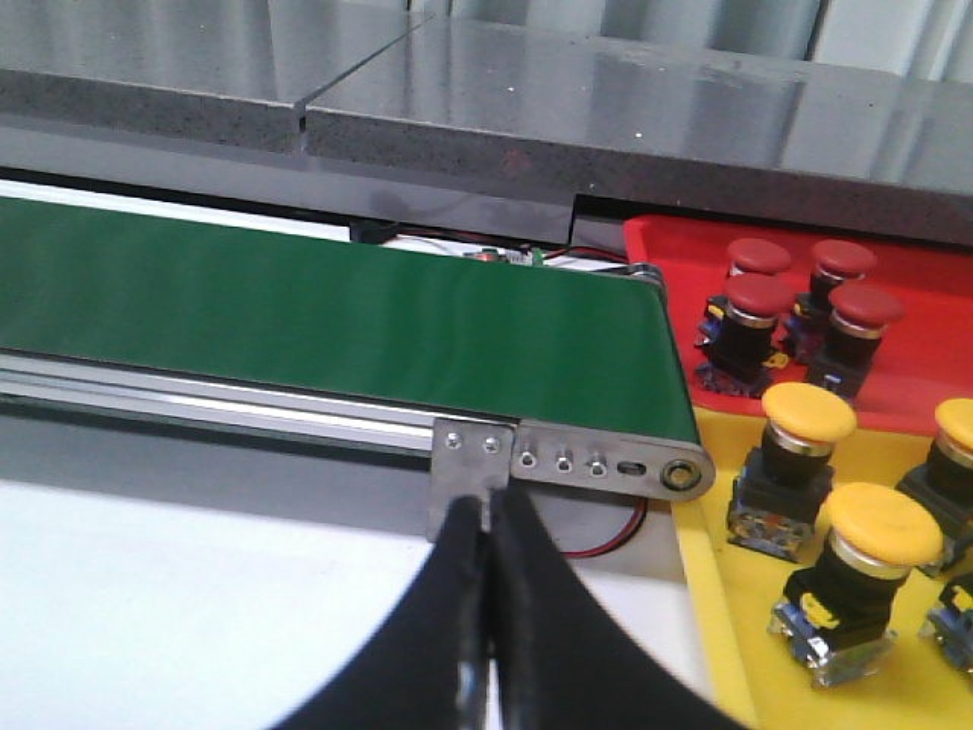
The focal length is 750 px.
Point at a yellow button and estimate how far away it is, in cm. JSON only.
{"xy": [884, 523], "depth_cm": 27.3}
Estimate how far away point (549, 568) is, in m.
0.088
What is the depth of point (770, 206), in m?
0.577
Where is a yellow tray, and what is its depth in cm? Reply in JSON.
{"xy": [762, 685], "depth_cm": 29.1}
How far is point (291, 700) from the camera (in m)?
0.266
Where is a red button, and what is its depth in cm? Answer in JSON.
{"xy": [757, 295], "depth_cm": 40.1}
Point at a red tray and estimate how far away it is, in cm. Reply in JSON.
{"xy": [923, 361], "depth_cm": 50.8}
